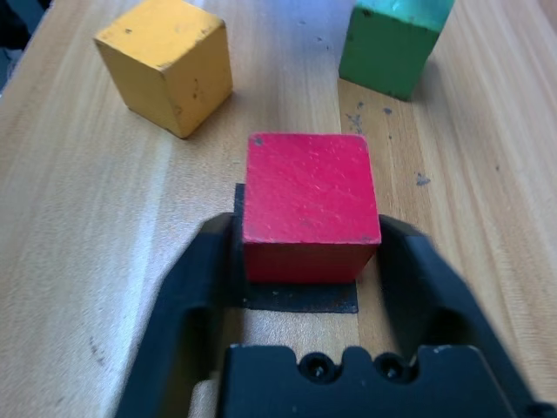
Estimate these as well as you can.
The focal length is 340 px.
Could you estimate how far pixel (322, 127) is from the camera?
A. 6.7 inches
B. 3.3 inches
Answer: A.
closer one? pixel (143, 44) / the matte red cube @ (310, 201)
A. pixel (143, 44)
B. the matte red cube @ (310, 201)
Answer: B.
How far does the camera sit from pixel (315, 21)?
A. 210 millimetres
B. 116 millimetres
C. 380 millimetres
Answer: A.
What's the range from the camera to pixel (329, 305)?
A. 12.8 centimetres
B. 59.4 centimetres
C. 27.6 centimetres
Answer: A.
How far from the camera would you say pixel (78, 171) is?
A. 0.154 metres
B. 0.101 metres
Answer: A.
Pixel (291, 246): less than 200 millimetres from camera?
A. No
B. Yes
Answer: B.
